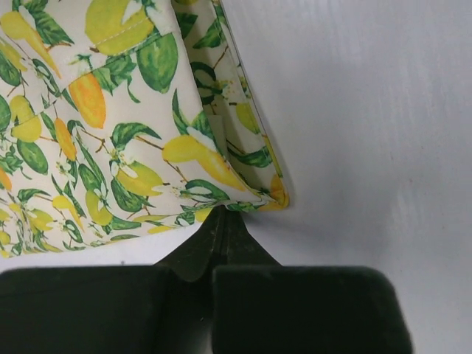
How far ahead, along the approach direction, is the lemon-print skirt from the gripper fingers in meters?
The lemon-print skirt lies ahead of the gripper tips, along the gripper axis, by 0.010 meters.

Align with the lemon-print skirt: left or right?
To line up with the lemon-print skirt, the gripper must shift left.

